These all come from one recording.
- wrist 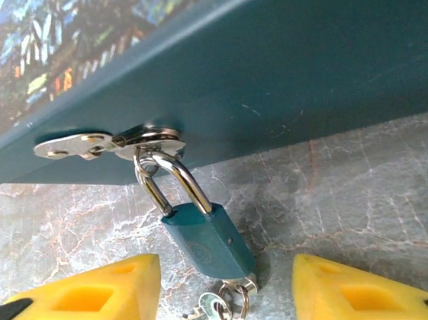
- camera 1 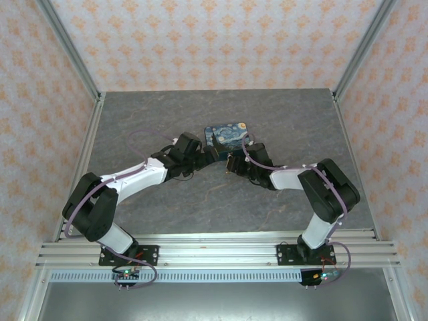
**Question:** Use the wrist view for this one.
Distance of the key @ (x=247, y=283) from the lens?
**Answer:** 0.107 m

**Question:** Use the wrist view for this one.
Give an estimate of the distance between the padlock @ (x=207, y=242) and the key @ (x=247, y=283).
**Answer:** 0.028 m

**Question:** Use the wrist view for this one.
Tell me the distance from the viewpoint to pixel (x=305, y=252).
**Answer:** 0.097 m

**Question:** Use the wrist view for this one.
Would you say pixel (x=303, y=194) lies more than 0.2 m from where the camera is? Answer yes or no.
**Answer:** no

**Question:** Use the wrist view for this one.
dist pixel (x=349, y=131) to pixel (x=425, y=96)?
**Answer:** 0.026 m

